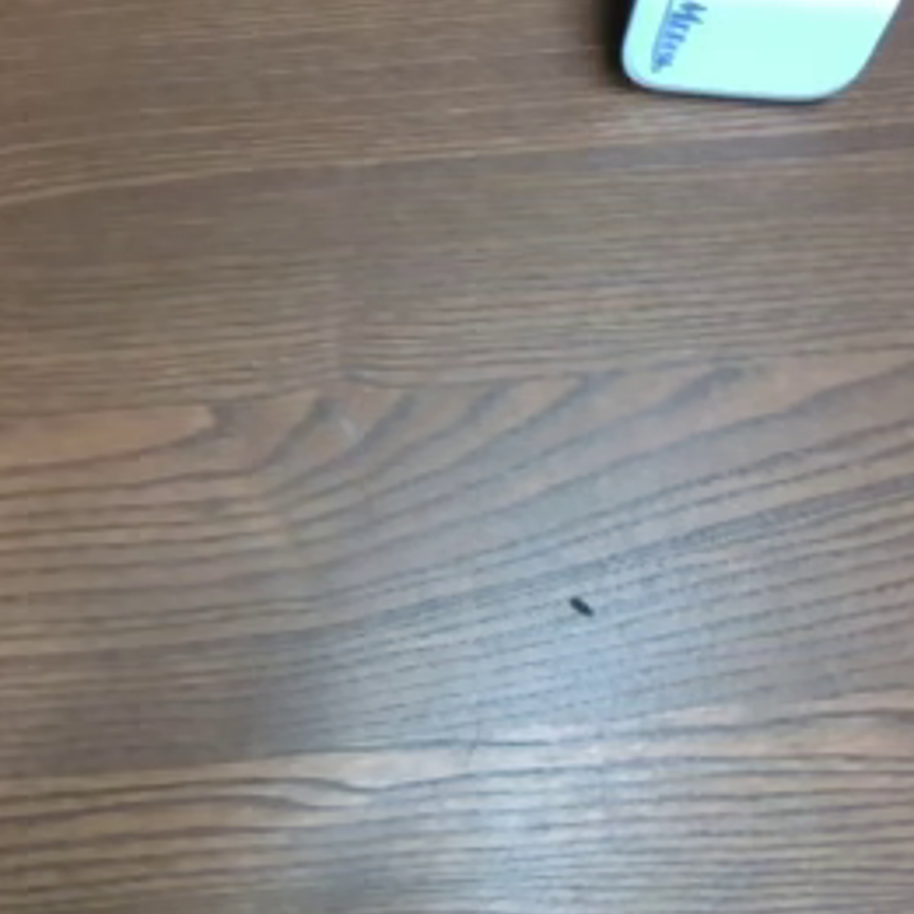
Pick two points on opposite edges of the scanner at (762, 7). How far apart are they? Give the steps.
Physical span ~ 9.2 cm
Opposite edges: (625, 7), (898, 7)
Apparent span = 898 - 625 = 273 px
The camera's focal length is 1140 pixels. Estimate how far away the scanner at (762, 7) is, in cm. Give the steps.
Distance from the camera = focal length * physical span / apparent span = 1140 * 9.2 / 273 = 38.4 cm
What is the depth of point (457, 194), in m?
0.418
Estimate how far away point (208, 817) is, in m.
0.363
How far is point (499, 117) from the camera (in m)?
0.427
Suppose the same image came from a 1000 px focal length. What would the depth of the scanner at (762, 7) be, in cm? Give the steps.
Distance from the camera = focal length * physical span / apparent span = 1000 * 9.2 / 273 = 33.7 cm
